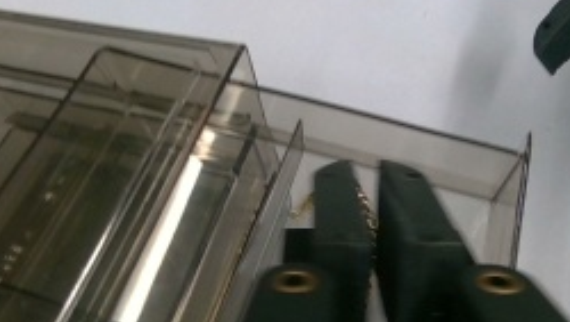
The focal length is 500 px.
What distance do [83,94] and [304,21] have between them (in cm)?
17.4

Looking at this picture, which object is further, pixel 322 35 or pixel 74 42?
pixel 322 35

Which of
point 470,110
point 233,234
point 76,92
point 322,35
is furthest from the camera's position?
point 322,35

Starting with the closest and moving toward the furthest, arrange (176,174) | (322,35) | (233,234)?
1. (176,174)
2. (233,234)
3. (322,35)

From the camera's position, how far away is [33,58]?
0.626ft

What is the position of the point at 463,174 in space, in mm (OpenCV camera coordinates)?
(53, 4, 143)

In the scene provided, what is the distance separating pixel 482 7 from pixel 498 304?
0.265 meters

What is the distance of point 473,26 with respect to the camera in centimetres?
28.1

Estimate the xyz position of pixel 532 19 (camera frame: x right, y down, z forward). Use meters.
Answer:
(0.144, -0.082, 0.278)

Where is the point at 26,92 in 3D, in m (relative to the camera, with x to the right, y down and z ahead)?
(-0.104, -0.028, 0.208)

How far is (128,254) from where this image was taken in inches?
4.67

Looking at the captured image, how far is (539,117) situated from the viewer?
244 millimetres

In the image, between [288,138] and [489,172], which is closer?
[489,172]

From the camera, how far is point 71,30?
165 millimetres

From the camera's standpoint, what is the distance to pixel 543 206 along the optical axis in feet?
0.718

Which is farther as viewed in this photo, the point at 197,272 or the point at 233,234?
the point at 233,234

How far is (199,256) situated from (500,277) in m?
0.104

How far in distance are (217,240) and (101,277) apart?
0.054 meters

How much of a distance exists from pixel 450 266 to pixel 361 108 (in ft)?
0.637

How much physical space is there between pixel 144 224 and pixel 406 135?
7.4 cm

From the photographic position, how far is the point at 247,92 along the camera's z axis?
15.1 centimetres

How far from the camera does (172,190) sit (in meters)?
0.128

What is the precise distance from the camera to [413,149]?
0.144 meters
